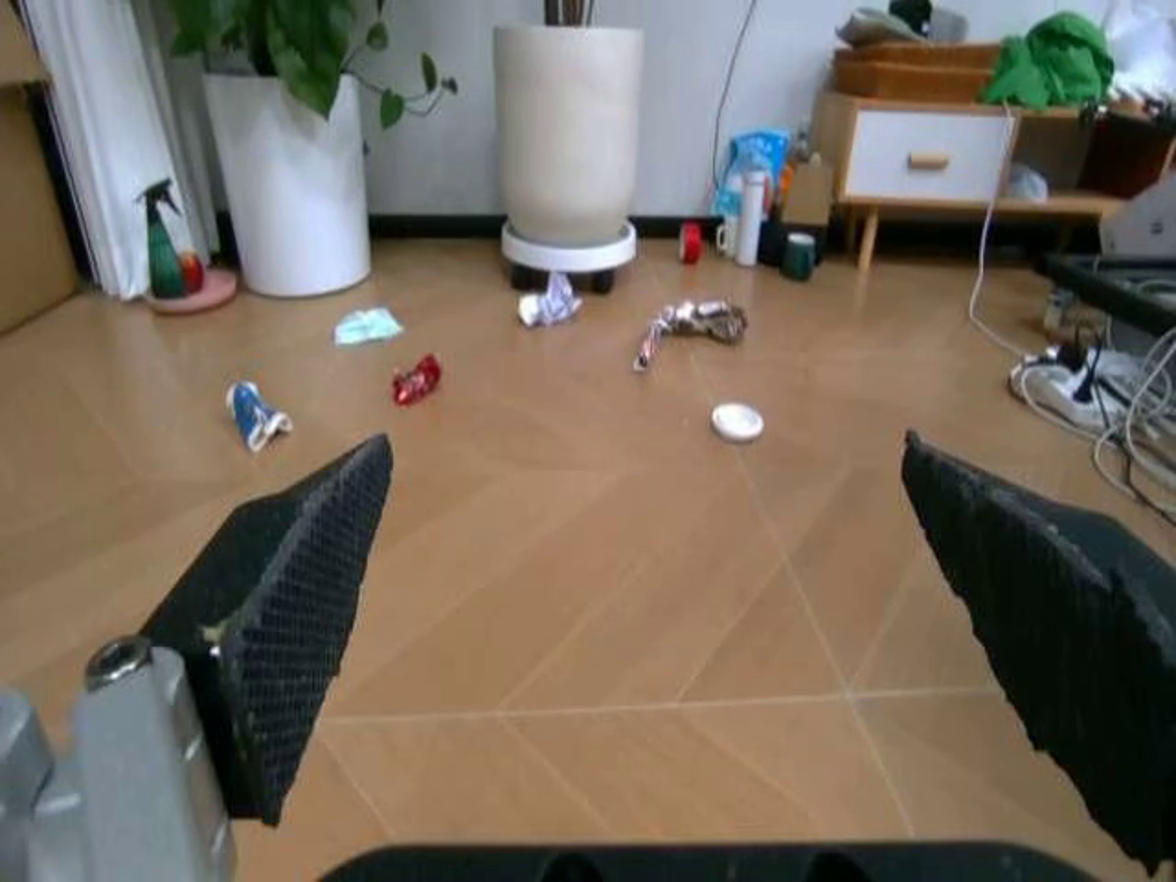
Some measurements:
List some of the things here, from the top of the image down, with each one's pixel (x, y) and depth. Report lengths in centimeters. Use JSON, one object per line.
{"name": "green cloth", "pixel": [1064, 59], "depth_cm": 174.6}
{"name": "white plant pot", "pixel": [568, 98], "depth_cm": 145.6}
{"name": "wooden cabinet", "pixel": [884, 155], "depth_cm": 176.7}
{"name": "white plant pot", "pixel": [294, 184], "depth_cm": 149.7}
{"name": "white bottle", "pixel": [750, 221], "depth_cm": 185.9}
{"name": "green spray bottle", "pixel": [166, 276], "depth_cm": 148.0}
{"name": "crumpled paper", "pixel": [559, 302], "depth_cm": 148.9}
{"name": "crumpled paper", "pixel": [362, 326], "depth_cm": 140.0}
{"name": "red crushed can", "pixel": [412, 386], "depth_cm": 115.8}
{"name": "white round lid", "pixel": [735, 421], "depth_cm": 111.1}

